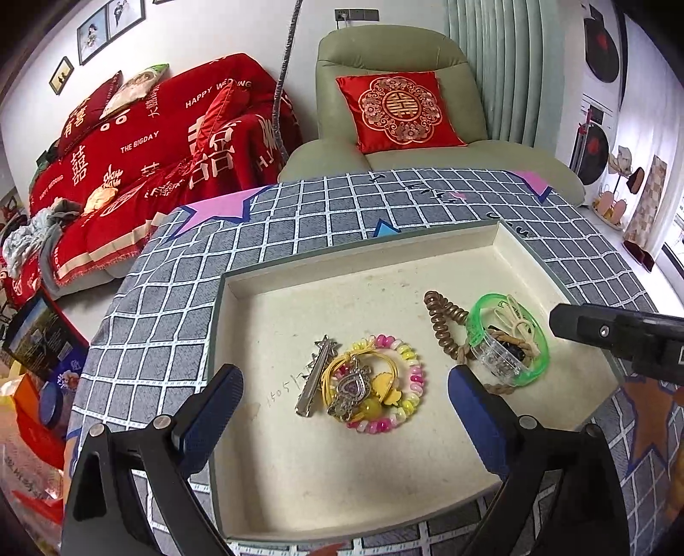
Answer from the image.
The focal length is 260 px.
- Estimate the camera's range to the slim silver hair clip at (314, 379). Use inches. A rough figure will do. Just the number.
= 7
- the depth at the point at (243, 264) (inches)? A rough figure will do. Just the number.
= 11
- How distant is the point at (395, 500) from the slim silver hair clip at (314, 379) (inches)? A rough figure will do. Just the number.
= 4
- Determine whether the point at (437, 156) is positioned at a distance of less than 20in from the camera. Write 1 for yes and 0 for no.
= 0
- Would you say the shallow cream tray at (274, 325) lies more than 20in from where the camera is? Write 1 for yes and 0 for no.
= 0
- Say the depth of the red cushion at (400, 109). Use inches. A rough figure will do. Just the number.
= 30
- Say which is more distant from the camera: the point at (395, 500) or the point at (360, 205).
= point at (360, 205)
